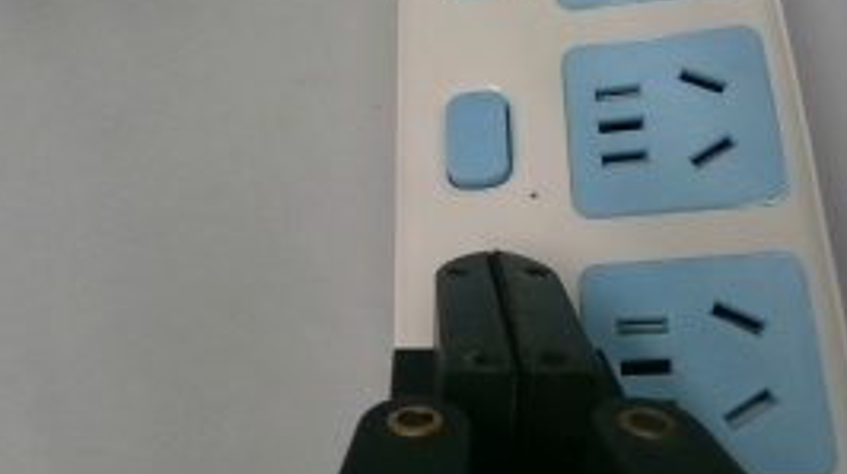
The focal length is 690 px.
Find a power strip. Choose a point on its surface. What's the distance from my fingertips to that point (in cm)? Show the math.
Where the fingertips would meet: pixel (474, 297), depth ≈ 11.2 cm
Power strip: pixel (606, 154), depth ≈ 11.9 cm
Forward = object depth − fingertip depth = 11.9 − 11.2 = 0.7 cm
Right of the fingertips ≈ 2.3 cm
Down from the fingertips ≈ -2.4 cm
Distance = √(forward² + right² + down²) = √(0.7² + 2.3² + (-2.4)²) = 3.4 cm
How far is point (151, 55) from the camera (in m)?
0.190
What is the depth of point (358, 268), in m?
0.156
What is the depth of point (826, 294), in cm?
10.5
